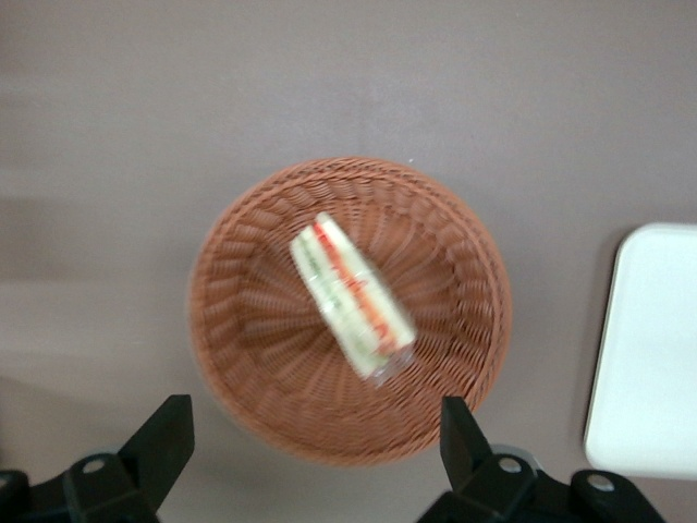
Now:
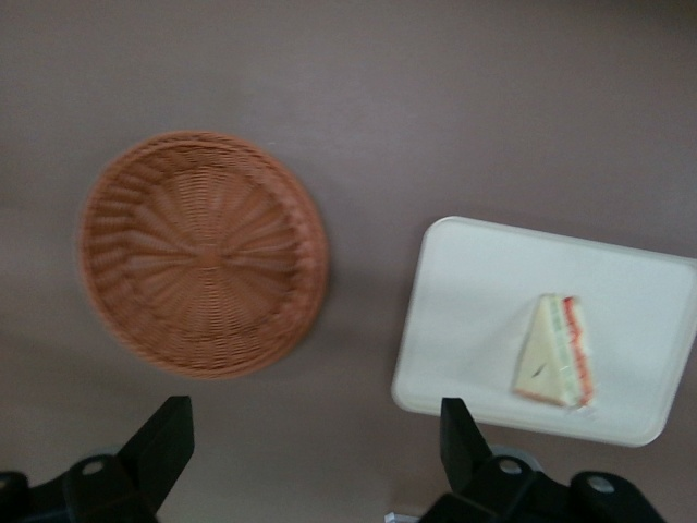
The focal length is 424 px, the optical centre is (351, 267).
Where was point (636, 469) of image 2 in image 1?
out of view
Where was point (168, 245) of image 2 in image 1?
[292, 304]
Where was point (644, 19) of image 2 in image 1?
out of view
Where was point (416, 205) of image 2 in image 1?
[602, 216]
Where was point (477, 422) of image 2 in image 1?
[696, 479]
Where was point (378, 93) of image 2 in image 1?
[545, 77]
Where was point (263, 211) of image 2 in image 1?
[409, 248]
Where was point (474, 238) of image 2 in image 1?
[682, 248]
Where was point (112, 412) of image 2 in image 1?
[238, 506]
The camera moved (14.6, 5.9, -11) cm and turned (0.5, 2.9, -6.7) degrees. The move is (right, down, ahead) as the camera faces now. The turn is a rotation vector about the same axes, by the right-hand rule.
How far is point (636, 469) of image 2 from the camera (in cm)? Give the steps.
Same point in image 1: out of view, so can't triangulate
Depth ≈ 59.8 cm
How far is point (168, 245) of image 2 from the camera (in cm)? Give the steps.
Same point in image 1: (292, 304)
Lens distortion: small
With the camera's turn undone = (292, 304) rotated by (-0.5, -2.9, 6.7) degrees = (266, 300)
Shift in x = 266 - 168 = 98 px
Pixels from centre = 266 - 351 = -85 px
Depth = (focal length × move right - pixels from centre × move ahead) / shift = (424 × 14.6 - (-85) × (-11)) / 98 = (6190.4 - 935) / 98 = 5255.4 / 98 = 53.6 cm
